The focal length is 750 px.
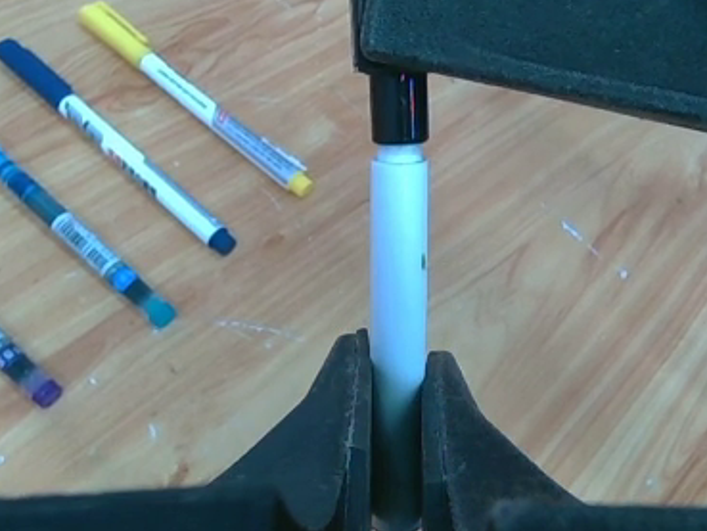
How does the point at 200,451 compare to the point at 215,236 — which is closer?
the point at 200,451

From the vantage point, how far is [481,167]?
37.0 cm

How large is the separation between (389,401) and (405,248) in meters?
0.02

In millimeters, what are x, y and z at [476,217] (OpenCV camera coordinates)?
(58, -23, 353)

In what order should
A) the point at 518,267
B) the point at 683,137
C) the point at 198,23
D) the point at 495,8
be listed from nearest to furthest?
1. the point at 495,8
2. the point at 518,267
3. the point at 198,23
4. the point at 683,137

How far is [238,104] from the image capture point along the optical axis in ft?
1.18

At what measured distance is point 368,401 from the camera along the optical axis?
110mm

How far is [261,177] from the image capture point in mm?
341

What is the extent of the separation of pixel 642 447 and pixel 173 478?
18.9 centimetres

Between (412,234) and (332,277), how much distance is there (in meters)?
0.21

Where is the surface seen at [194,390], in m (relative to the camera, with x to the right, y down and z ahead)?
(-0.059, 0.047, 0.285)

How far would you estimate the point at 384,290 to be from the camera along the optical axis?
118 millimetres

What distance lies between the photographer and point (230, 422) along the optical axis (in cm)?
28.2

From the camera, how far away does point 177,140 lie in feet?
1.12

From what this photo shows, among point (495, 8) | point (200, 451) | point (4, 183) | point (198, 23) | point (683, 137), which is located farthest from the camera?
point (683, 137)

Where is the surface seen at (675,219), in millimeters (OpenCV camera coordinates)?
(167, -24, 378)

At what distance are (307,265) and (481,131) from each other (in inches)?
4.94

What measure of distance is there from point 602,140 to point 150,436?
27.3 cm

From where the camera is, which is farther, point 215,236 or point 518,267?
point 518,267

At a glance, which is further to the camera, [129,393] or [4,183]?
[4,183]

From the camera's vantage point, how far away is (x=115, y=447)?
27.0cm

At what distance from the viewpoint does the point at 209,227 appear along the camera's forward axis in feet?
1.02

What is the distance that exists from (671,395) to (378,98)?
267 millimetres
